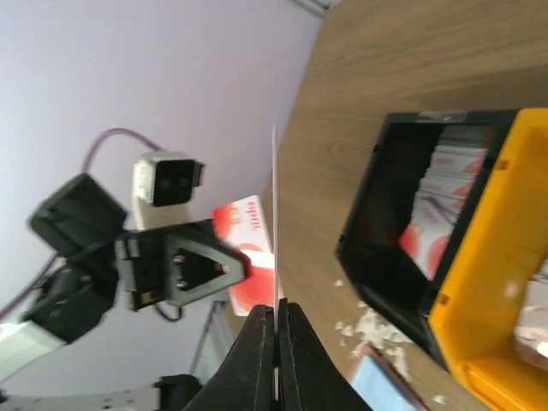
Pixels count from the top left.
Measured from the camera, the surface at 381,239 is 327 mm away.
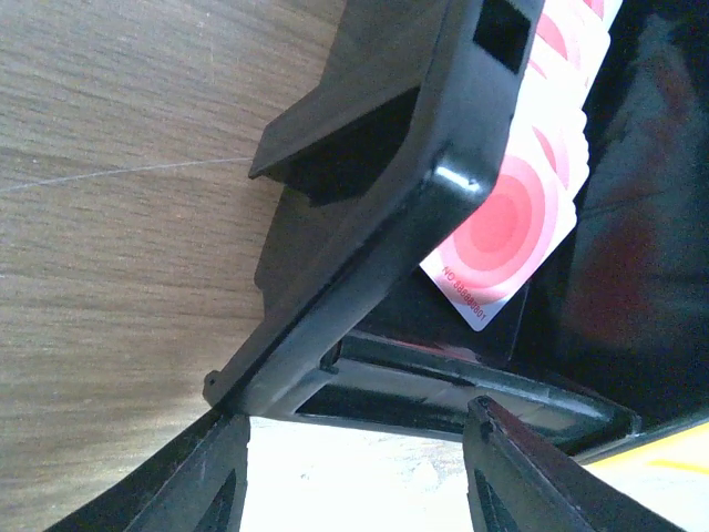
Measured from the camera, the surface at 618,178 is 145 mm away.
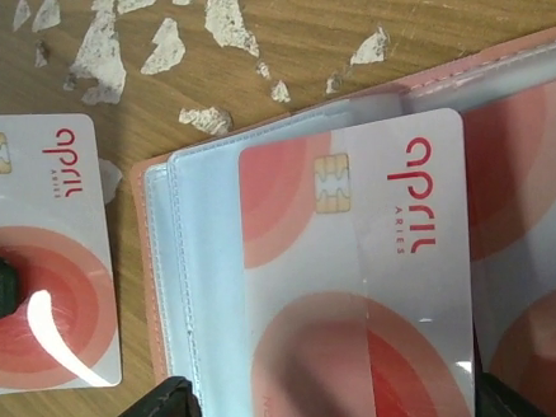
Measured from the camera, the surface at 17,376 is 157 mm away.
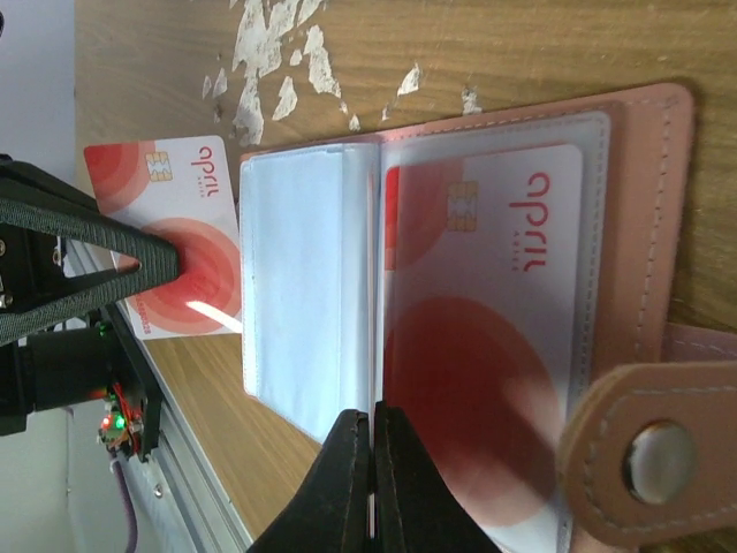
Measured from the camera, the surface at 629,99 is 83 mm away.
